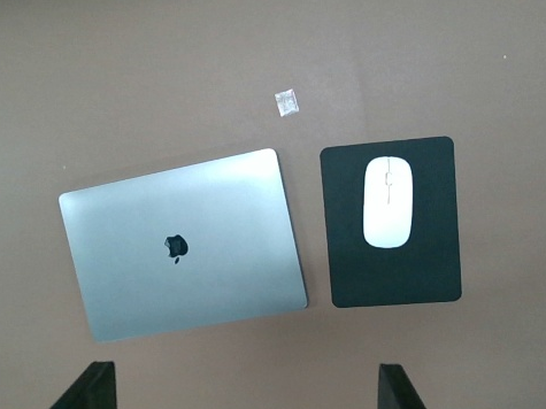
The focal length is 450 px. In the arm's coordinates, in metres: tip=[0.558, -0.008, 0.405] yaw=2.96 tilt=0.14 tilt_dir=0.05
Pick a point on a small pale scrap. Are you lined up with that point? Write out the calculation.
Small pale scrap: pixel (286, 98)
Where the gripper would land: (310, 215)
Error right in the picture ≈ -0.028 m
Error up in the picture ≈ 0.148 m
Picture right, in the arm's axes = (cos(yaw), sin(yaw)) = (cos(2.96), sin(2.96)) = (-0.984, 0.181)
Picture up, in the arm's axes = (-sin(yaw), cos(yaw)) = (-0.181, -0.984)
Move = error right · picture right + error up · picture up = -0.028 · (-0.984, 0.181) + 0.148 · (-0.181, -0.984) = (0.001, -0.151) m
Goal = tip + move = (0.558, -0.008) + (0.001, -0.151) = (0.559, -0.159) m
Length of the move = √(0.001² + (-0.151)²) = 0.151 m
Lined up (within 0.02 m)? 0.151 ≥ 0.02, so no
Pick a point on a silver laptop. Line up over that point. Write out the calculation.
Silver laptop: pixel (184, 247)
Where the gripper would land: (310, 215)
Error right in the picture ≈ -0.165 m
Error up in the picture ≈ -0.038 m
Picture right, in the arm's axes = (cos(yaw), sin(yaw)) = (cos(2.96), sin(2.96)) = (-0.984, 0.181)
Picture up, in the arm's axes = (-sin(yaw), cos(yaw)) = (-0.181, -0.984)
Move = error right · picture right + error up · picture up = -0.165 · (-0.984, 0.181) + (-0.038) · (-0.181, -0.984) = (0.169, 0.008) m
Goal = tip + move = (0.558, -0.008) + (0.169, 0.008) = (0.727, 0.000) m
Length of the move = √(0.169² + 0.008²) = 0.169 m
Lined up to begin with (within 0.02 m)? 0.169 ≥ 0.02, so no
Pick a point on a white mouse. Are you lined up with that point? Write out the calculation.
White mouse: pixel (389, 175)
Where the gripper would land: (310, 215)
Error right in the picture ≈ 0.097 m
Error up in the picture ≈ 0.050 m
Picture right, in the arm's axes = (cos(yaw), sin(yaw)) = (cos(2.96), sin(2.96)) = (-0.984, 0.181)
Picture up, in the arm's axes = (-sin(yaw), cos(yaw)) = (-0.181, -0.984)
Move = error right · picture right + error up · picture up = 0.097 · (-0.984, 0.181) + 0.050 · (-0.181, -0.984) = (-0.104, -0.032) m
Goal = tip + move = (0.558, -0.008) + (-0.104, -0.032) = (0.454, -0.040) m
Length of the move = √((-0.104)² + (-0.032)²) = 0.109 m
Lined up (within 0.02 m)? 0.109 ≥ 0.02, so no
